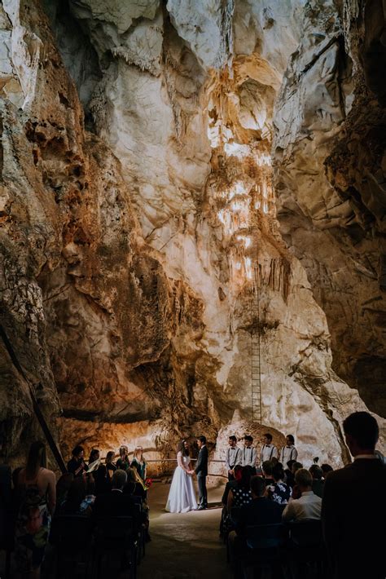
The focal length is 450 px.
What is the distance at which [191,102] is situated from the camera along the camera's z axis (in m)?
14.4

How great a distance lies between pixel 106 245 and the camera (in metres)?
13.5

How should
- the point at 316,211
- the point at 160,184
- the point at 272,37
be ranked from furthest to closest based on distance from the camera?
the point at 160,184 → the point at 272,37 → the point at 316,211

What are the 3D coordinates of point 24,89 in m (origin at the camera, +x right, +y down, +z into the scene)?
(-4.35, -5.14, 11.62)

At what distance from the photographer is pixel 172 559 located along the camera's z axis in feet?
17.3

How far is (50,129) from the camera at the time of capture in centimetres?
1117

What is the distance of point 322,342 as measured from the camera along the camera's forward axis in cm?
1390

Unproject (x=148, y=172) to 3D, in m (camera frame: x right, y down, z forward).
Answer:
(-1.43, -3.76, 14.54)

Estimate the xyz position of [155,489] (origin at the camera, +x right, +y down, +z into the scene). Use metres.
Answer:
(-1.00, 5.37, 12.14)

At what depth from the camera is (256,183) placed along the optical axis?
50.1 ft

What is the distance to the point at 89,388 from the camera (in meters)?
13.7

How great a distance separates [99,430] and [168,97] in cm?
1037

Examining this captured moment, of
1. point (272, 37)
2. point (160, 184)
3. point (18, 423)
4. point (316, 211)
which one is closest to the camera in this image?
point (18, 423)

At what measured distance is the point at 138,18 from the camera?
1374 centimetres

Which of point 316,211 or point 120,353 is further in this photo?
point 120,353

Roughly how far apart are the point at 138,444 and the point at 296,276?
283 inches

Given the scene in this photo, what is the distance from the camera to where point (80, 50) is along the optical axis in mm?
15664

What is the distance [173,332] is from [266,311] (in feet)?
10.5

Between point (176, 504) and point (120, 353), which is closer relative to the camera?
point (176, 504)

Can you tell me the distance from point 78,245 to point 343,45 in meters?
8.13

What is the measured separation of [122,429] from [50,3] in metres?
14.0

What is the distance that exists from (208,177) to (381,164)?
10394mm

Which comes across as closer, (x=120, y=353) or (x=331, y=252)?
(x=331, y=252)
